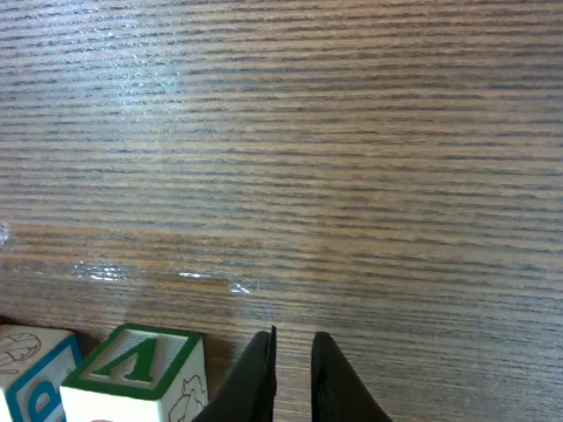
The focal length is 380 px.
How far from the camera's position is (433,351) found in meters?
0.110

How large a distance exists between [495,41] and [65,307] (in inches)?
5.87

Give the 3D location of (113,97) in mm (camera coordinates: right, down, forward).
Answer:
(-46, -31, 105)

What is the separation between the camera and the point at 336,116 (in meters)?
0.095

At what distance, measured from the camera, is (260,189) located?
105mm

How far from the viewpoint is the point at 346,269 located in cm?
10.7

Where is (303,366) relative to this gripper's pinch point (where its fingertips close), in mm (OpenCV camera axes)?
(4, 15, 25)

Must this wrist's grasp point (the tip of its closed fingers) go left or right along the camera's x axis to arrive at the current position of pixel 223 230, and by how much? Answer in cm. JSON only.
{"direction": "left", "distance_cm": 1.9}

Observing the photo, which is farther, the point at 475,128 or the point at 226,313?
the point at 226,313

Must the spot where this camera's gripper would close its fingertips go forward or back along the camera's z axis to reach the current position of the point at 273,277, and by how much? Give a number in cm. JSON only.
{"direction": "forward", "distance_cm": 1.7}

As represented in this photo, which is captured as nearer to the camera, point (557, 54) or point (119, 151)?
point (557, 54)

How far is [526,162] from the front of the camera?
3.53 inches

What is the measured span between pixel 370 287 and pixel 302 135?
47 millimetres

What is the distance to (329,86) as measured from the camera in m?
0.093

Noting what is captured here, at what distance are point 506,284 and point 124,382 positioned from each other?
4.18 inches

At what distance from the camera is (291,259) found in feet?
0.359

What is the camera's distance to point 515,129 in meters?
0.088

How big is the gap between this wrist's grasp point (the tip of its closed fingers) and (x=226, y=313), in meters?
0.031

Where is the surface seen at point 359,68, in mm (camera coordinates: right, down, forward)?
(19, -34, 91)

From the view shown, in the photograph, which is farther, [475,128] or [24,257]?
[24,257]

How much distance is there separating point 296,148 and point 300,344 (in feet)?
0.198

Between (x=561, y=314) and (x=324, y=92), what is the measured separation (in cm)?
8.7

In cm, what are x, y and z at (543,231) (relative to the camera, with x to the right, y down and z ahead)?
(6.7, 0.5, 9.4)

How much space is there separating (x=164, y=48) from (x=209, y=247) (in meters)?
0.056

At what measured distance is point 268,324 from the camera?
0.118 meters
